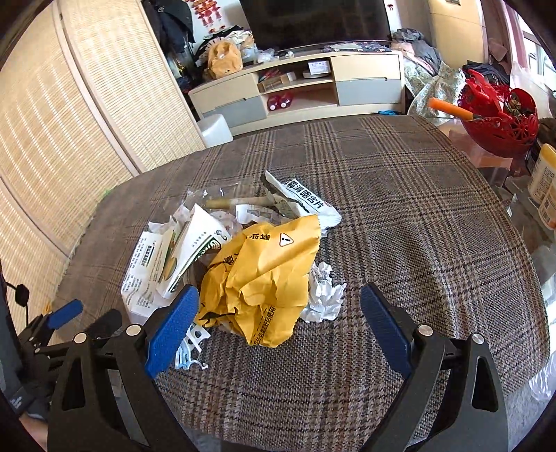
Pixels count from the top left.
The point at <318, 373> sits 14.6 cm from the camera.
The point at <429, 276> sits 16.3 cm from the camera.
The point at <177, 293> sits 16.1 cm from the camera.
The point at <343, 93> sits 113.3 cm from the camera.
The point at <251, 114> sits 134.2 cm from the camera.
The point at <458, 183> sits 22.0 cm from the camera.
